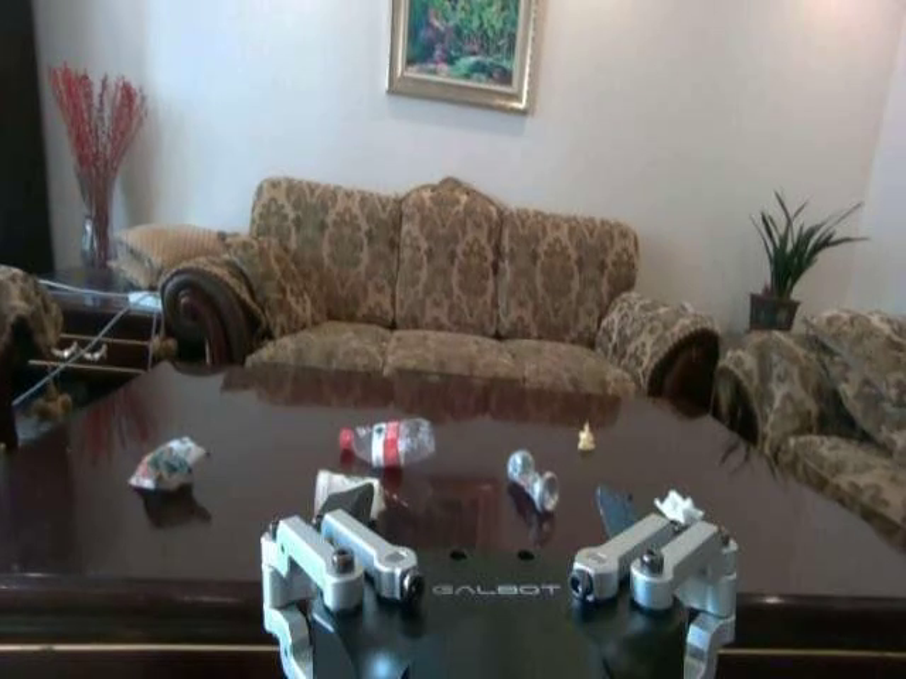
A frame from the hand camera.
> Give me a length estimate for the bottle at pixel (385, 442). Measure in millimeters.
A ruler laid along the bottle at pixel (385, 442) would read about 205 mm.
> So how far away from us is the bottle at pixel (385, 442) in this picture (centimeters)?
The bottle at pixel (385, 442) has a depth from the camera of 93.0 cm.
